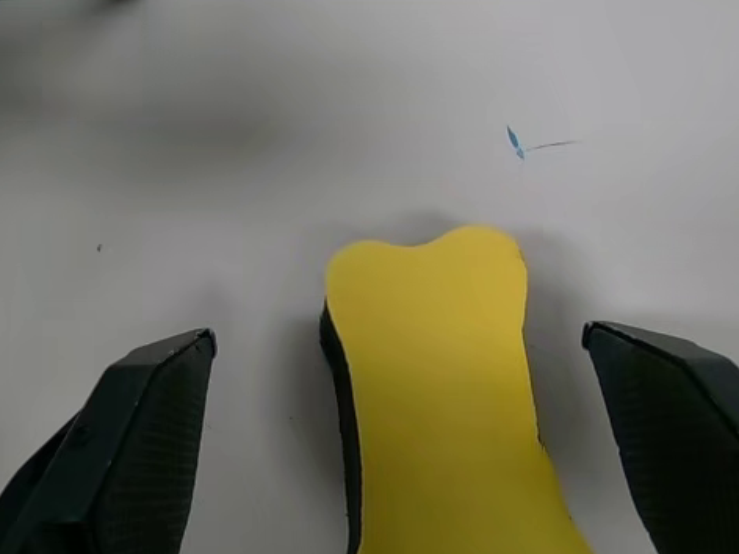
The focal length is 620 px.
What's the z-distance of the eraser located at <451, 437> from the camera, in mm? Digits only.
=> 93
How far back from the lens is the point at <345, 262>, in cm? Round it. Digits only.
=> 10
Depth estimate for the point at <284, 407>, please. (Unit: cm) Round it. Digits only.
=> 11
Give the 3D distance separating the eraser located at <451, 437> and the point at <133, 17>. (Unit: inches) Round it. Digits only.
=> 5
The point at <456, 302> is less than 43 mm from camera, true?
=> nope
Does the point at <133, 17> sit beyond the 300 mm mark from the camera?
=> nope
